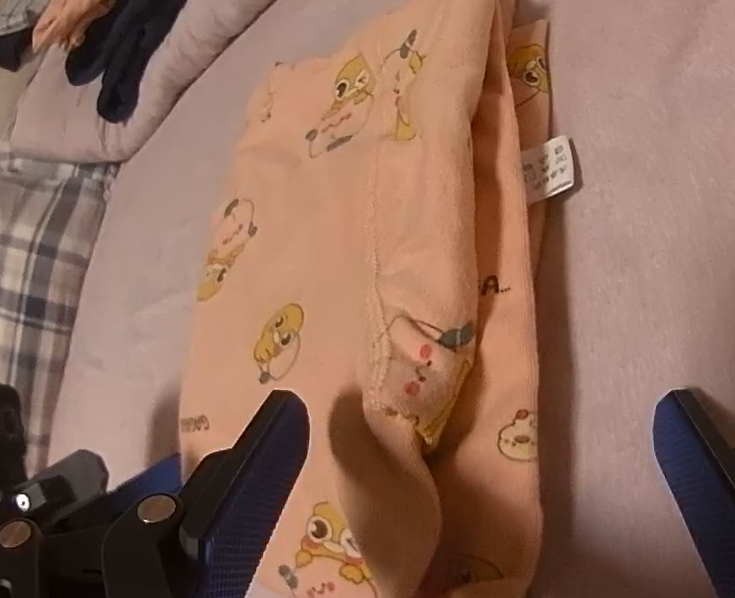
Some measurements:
Question: how far away is pixel [170, 398] from the camera in this shot
(in cm)
Answer: 34.3

Question: How far away from the viewer does pixel [484, 7] sit, in cm?
Answer: 15.7

Question: Range to pixel [414, 166], in cm?
Answer: 15.3

Question: What depth would a depth sensor at the camera report for pixel [175, 124], in cm?
Answer: 61.2

Question: Let me know the depth of pixel [61, 474]. (in cm)
Answer: 24.5

